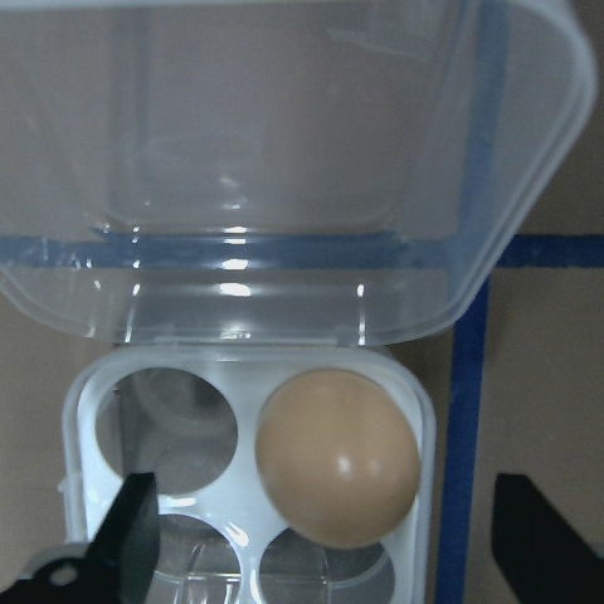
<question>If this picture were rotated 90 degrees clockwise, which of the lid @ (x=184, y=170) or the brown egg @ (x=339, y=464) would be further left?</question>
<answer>the brown egg</answer>
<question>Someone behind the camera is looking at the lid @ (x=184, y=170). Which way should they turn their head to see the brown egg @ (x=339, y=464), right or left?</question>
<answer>right</answer>
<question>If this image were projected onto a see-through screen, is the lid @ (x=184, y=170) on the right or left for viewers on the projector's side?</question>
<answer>left</answer>
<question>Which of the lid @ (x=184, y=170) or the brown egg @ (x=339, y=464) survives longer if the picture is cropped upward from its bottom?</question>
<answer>the lid</answer>
